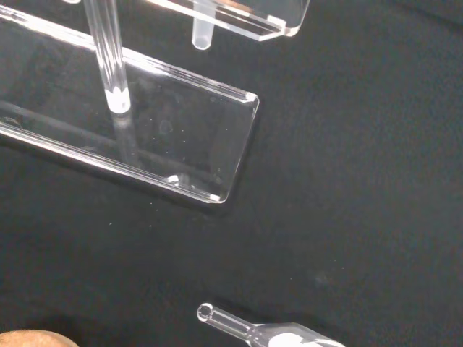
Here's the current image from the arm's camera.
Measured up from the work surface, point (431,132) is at 0 millimetres.
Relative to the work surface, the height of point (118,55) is 71 millimetres.
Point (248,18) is 183 millimetres above the work surface.
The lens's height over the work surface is 310 millimetres.
